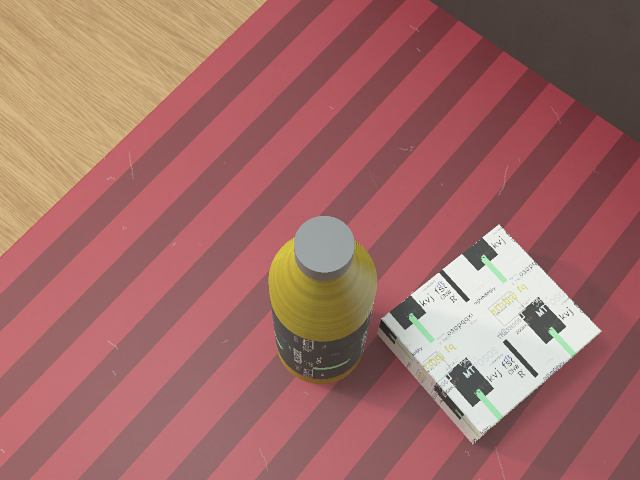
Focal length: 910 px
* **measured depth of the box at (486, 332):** 58.1 centimeters
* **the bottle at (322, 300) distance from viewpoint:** 47.3 centimeters
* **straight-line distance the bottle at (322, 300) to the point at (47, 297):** 24.3 centimeters
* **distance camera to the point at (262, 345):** 61.6 centimeters
